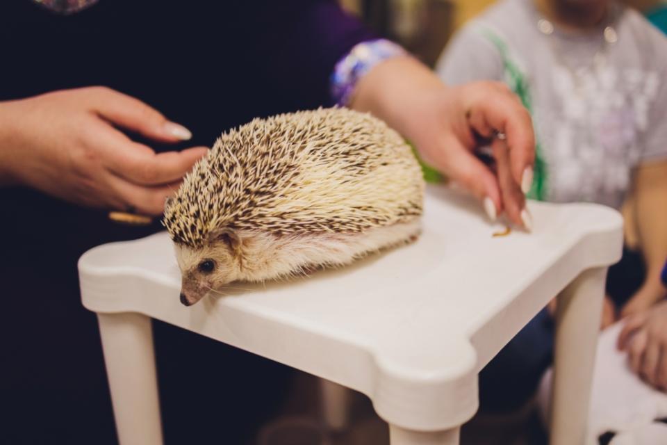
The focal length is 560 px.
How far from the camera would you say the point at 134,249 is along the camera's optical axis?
1.79 ft

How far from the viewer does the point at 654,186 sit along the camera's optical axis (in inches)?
40.9

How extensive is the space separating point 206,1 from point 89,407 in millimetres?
525

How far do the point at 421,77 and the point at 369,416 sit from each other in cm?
65

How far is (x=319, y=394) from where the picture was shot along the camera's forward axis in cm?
114

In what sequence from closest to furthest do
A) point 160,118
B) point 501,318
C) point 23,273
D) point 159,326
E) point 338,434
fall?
point 501,318, point 160,118, point 23,273, point 159,326, point 338,434

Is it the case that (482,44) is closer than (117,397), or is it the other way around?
(117,397)

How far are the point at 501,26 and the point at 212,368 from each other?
2.69ft

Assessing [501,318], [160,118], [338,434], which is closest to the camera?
[501,318]

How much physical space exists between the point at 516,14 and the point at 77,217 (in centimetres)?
87

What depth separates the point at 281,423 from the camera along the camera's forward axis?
3.53 feet

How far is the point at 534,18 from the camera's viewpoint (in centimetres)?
108

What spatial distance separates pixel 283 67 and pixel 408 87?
200 millimetres

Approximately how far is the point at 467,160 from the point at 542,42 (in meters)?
0.54

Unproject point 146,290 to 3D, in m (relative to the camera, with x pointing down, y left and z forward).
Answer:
(0.06, 0.17, 0.51)

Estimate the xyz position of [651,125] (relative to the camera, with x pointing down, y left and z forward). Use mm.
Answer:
(-181, -594, 1053)

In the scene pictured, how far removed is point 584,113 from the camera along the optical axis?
3.46ft

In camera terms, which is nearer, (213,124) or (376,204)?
(376,204)

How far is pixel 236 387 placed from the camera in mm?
1042

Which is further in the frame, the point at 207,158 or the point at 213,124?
the point at 213,124

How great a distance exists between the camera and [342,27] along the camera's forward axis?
0.81m

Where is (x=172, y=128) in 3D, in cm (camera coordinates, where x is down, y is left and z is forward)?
(-9, 15, 54)

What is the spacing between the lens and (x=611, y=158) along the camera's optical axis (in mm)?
1060
